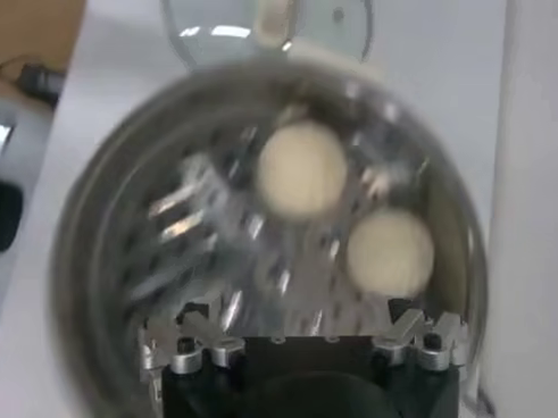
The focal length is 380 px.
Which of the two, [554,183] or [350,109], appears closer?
[350,109]

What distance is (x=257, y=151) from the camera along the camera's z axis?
322 mm

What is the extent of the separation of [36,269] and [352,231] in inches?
13.63

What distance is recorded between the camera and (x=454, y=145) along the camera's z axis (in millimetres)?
499

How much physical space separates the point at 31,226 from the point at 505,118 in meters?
0.61

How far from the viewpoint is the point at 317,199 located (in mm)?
296

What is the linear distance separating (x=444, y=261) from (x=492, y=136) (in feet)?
0.97

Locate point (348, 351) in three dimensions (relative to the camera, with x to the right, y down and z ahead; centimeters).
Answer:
(2.9, 5.9, 15.4)

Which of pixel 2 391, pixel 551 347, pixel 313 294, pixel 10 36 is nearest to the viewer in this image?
pixel 313 294

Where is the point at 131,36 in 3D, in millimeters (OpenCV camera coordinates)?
(-186, -216, 474)

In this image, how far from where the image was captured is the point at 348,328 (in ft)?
1.05

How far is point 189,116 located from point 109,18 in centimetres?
28.2

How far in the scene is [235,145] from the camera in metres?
0.32

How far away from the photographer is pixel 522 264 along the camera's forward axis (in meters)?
0.47

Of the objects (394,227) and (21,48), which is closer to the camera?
(394,227)

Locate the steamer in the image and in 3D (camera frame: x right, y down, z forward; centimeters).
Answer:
(72, 261), at (-13.0, 3.3, 23.6)

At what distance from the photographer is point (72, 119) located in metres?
0.45

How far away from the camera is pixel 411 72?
50.9 centimetres
